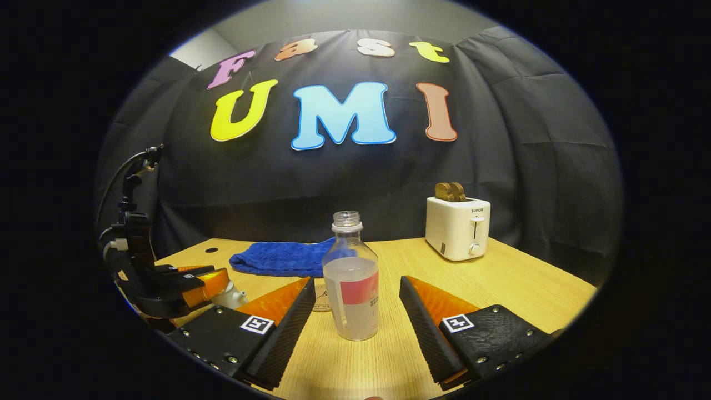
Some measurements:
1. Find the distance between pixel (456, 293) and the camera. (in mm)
237 millimeters
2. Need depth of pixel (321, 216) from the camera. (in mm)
567 millimeters
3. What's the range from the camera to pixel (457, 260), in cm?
34.5 centimeters
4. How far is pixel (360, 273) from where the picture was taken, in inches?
5.7 inches
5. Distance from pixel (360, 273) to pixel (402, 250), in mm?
365 millimeters
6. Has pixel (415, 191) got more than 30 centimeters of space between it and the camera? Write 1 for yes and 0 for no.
1
